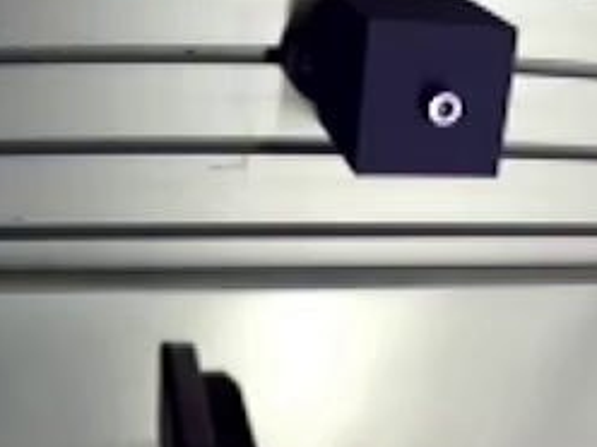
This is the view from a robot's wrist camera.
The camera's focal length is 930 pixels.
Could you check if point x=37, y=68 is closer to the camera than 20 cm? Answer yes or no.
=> No
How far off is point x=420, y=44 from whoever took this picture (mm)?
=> 410 mm
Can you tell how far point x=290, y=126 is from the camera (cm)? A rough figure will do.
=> 49 cm
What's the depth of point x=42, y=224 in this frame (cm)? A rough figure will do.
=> 49 cm
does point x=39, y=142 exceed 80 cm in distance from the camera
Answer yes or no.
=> No
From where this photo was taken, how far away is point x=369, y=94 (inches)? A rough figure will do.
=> 16 in
